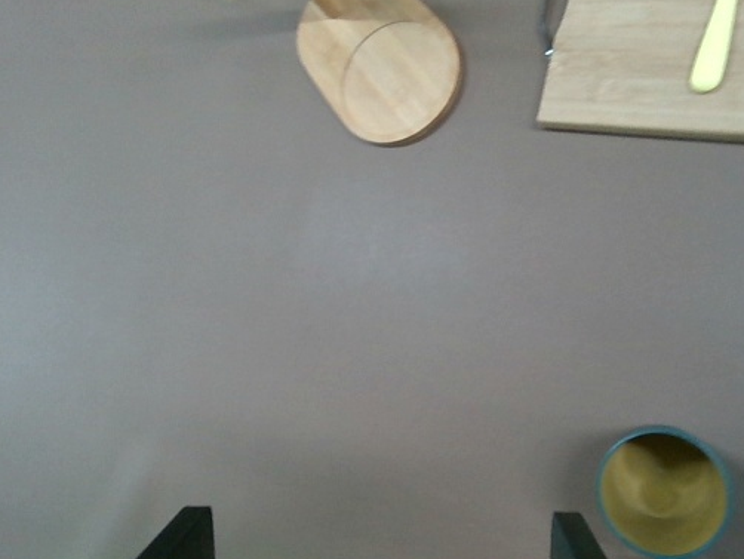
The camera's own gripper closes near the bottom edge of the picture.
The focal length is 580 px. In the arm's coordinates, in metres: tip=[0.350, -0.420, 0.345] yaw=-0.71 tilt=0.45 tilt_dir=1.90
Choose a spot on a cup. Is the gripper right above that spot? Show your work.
Cup: at (663, 482)
Where the gripper would land: (568, 446)
Error right in the image: about 0.073 m
Error up in the image: about -0.027 m
Image right, in the arm's axes = (cos(yaw), sin(yaw)) = (cos(-0.71), sin(-0.71)) = (0.758, -0.652)
Image up, in the arm's axes = (-sin(yaw), cos(yaw)) = (0.652, 0.758)
Move = error right * image right + error up * image up = 0.073 * (0.758, -0.652) + (-0.027) * (0.652, 0.758) = (0.038, -0.068) m
Goal = tip + move = (0.350, -0.420) + (0.038, -0.068) = (0.388, -0.488) m
Distance to move = sqrt(0.038^2 + (-0.068)^2) = 0.078 m
Lined up (within 0.02 m)? 0.078 >= 0.02, so no
